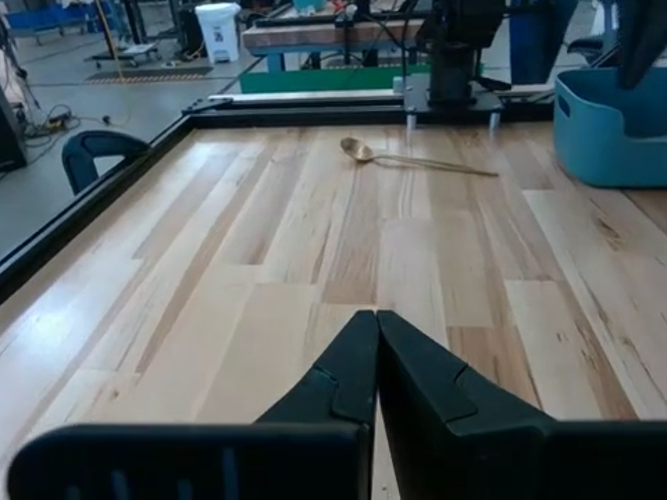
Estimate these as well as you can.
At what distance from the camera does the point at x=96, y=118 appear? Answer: roughly 3641 mm
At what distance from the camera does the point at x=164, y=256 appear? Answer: roughly 375 mm
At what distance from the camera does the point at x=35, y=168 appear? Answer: roughly 3075 mm
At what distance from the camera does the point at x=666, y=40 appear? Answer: roughly 328 mm
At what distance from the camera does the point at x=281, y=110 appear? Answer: roughly 645 mm
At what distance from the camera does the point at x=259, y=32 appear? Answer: roughly 1560 mm
